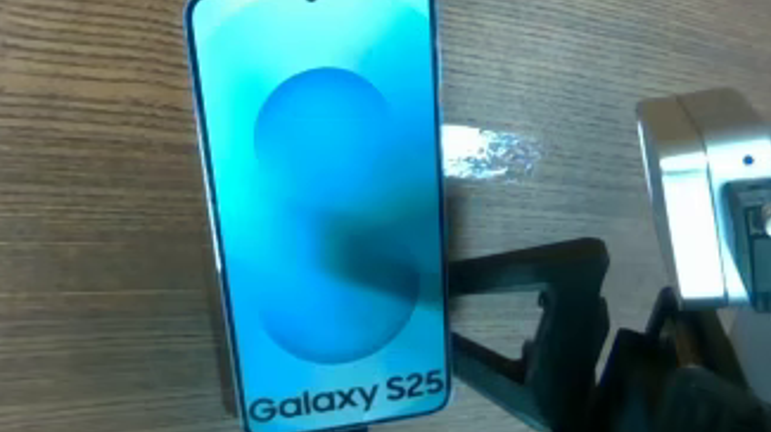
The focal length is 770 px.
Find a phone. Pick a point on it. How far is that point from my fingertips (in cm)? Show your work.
Where the fingertips would meet: pixel (289, 405), depth ≈ 9.5 cm
Phone: pixel (314, 48), depth ≈ 20.1 cm
Ahead = object depth - fingertip depth = 20.1 - 9.5 = 10.6 cm
Right of the fingertips ≈ 0.5 cm
Down from the fingertips ≈ -5.6 cm
Distance = √(ahead² + right² + down²) = √(10.6² + 0.5² + (-5.6)²) = 12.0 cm
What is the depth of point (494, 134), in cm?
27.1
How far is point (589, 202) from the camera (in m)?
0.299
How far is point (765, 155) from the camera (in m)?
0.154
